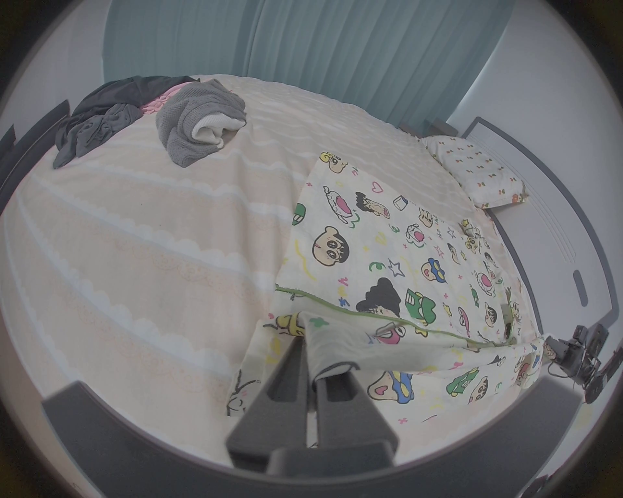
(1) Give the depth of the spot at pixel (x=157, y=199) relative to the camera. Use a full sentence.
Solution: The image puts the spot at pixel (x=157, y=199) at a depth of 14.8 centimeters.
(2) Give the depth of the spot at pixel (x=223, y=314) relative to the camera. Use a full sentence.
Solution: The image puts the spot at pixel (x=223, y=314) at a depth of 11.4 centimeters.
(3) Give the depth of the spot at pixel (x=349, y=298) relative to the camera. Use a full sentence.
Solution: The image puts the spot at pixel (x=349, y=298) at a depth of 14.3 centimeters.
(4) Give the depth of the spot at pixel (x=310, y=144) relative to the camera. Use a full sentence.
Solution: The image puts the spot at pixel (x=310, y=144) at a depth of 29.7 centimeters.
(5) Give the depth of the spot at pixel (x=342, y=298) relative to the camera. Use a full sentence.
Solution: The image puts the spot at pixel (x=342, y=298) at a depth of 14.2 centimeters.
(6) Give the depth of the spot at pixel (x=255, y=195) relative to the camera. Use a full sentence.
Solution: The image puts the spot at pixel (x=255, y=195) at a depth of 18.5 centimeters.
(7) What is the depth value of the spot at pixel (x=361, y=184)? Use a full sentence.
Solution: From the lens, the spot at pixel (x=361, y=184) is about 25.4 centimeters away.
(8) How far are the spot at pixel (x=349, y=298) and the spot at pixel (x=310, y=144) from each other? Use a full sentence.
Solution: Between the spot at pixel (x=349, y=298) and the spot at pixel (x=310, y=144), the distance is 29.5 centimeters.
